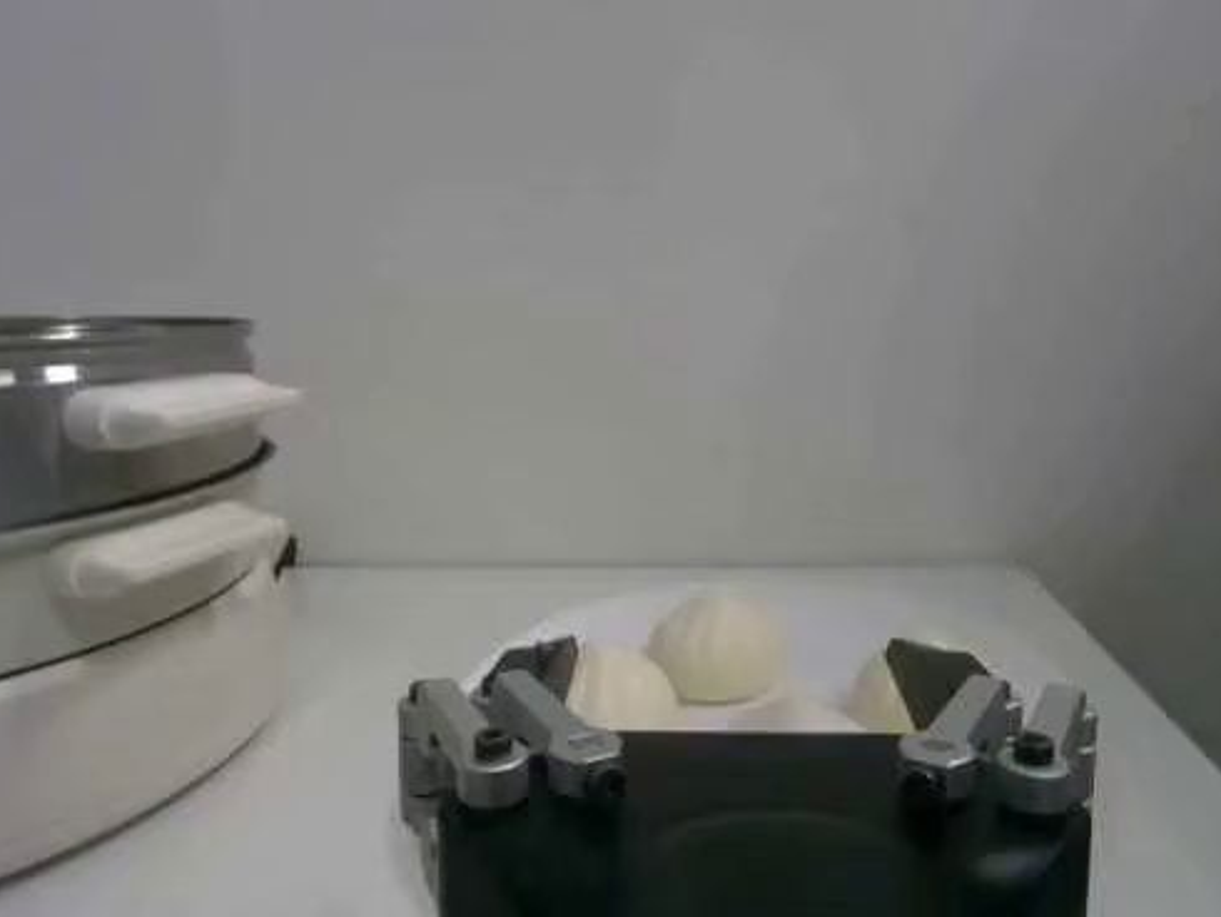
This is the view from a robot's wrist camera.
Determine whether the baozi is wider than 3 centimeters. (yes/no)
yes
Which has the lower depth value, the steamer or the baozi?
Of the steamer and the baozi, the shallower in depth is the steamer.
